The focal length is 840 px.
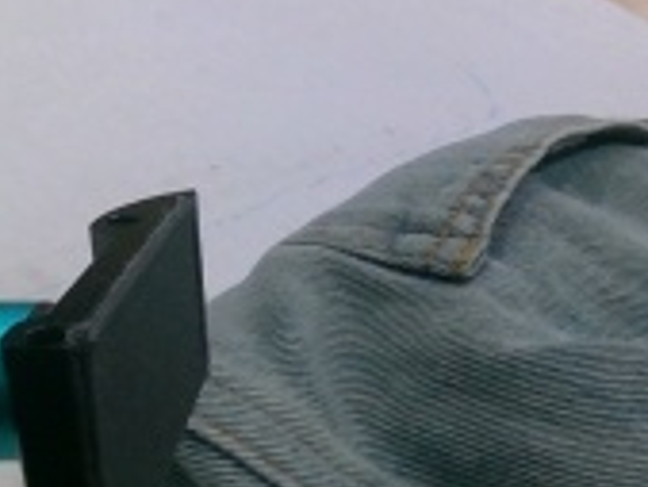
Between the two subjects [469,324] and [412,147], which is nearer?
[469,324]

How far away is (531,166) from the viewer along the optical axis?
179mm

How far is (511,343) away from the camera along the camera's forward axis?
5.53 inches

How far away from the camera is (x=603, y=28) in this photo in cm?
46.0

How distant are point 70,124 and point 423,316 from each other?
0.162 meters

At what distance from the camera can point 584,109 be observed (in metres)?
0.372

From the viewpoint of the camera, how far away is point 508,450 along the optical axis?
0.422 ft

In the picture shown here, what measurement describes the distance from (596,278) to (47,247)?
13.9 cm

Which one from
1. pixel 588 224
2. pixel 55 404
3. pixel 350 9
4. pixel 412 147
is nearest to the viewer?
pixel 55 404

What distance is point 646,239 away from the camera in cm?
17.1

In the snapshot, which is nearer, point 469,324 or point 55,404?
point 55,404

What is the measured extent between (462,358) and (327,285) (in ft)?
0.097

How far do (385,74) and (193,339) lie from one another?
0.264 metres

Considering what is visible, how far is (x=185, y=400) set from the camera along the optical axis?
0.315 ft

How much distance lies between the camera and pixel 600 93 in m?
0.389

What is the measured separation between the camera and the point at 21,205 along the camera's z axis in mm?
232

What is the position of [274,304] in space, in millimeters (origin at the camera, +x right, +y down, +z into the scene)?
(-9, 11, 152)

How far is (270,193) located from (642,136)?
0.115 metres

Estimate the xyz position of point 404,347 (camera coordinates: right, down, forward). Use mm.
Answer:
(14, 18, 143)

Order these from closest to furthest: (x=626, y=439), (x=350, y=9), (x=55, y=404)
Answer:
(x=55, y=404)
(x=626, y=439)
(x=350, y=9)

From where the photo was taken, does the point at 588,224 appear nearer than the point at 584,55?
Yes

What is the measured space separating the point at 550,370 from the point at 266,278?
56 millimetres

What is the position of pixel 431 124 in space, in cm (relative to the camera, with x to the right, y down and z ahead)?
(4.2, -4.6, 32.4)
